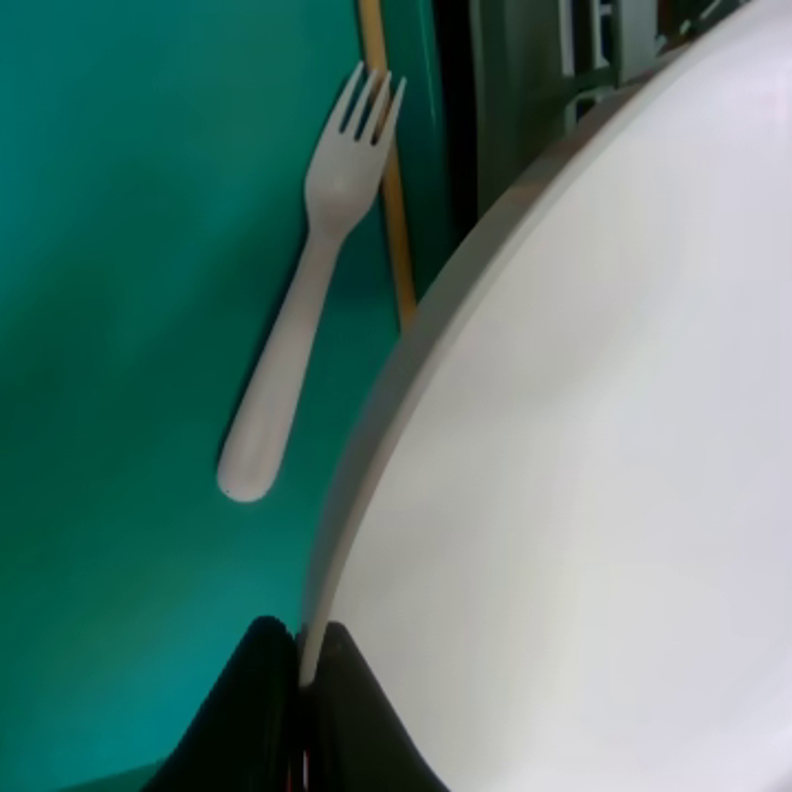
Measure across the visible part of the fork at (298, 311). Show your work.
Real size ≈ 16.1 cm
Edges: (236, 500), (378, 74)
Size in the image = √((378 − 236)² + (500 − 74)²) = 449 px
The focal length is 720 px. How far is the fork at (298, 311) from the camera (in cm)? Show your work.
Depth = focal length × real size / size in the image = 720 × 16.1 / 449 = 25.8 cm
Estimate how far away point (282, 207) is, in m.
0.253
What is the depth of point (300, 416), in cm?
27.5
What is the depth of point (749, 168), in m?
0.099
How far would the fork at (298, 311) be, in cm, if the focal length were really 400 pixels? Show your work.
Depth = focal length × real size / size in the image = 400 × 16.1 / 449 = 14.3 cm
